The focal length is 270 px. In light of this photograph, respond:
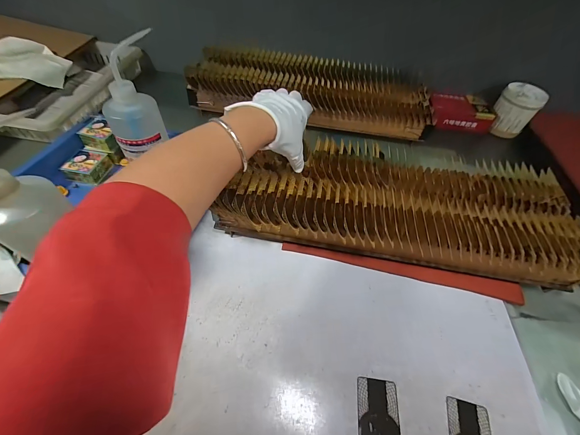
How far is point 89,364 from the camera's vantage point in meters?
0.121

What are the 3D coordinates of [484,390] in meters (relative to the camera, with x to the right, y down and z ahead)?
(0.247, 0.220, 0.342)

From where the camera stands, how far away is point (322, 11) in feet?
2.673

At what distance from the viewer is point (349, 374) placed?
344 millimetres

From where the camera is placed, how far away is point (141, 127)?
0.398 m

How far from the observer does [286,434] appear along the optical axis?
30.5 centimetres

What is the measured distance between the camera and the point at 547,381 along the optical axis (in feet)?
1.179

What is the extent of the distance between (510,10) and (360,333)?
3.809 feet

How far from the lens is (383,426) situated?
31.2cm

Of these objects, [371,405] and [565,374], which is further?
[565,374]

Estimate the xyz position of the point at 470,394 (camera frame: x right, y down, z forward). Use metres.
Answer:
(0.229, 0.224, 0.340)

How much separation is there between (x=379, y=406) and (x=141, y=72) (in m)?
0.953

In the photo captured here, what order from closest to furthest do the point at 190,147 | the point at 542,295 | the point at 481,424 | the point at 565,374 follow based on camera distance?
1. the point at 190,147
2. the point at 481,424
3. the point at 565,374
4. the point at 542,295

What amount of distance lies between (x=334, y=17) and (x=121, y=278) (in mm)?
951

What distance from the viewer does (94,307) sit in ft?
0.426

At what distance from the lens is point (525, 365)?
1.192 ft

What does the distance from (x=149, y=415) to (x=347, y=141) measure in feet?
1.992

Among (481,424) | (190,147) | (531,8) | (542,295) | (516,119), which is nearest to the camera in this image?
(190,147)

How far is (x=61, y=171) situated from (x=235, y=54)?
1.555ft

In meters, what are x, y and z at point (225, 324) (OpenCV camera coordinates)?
(-0.089, 0.148, 0.371)

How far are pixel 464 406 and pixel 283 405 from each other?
0.730 feet

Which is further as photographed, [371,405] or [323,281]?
[323,281]
